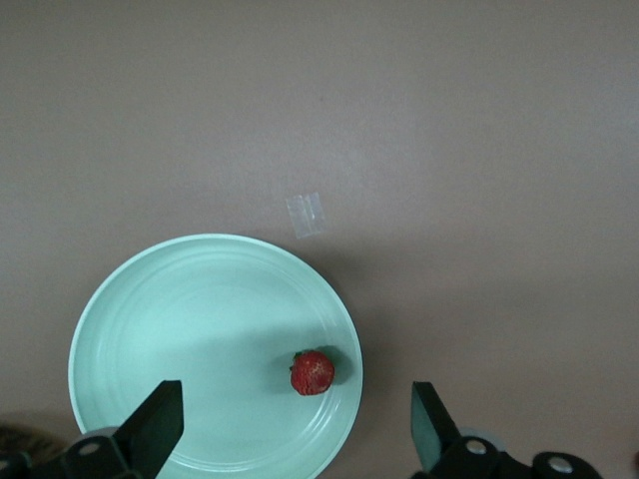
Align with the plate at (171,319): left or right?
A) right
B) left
B

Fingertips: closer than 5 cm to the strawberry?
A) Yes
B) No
B

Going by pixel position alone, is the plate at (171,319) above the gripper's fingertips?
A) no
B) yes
B

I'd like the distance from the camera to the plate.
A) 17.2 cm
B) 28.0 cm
B

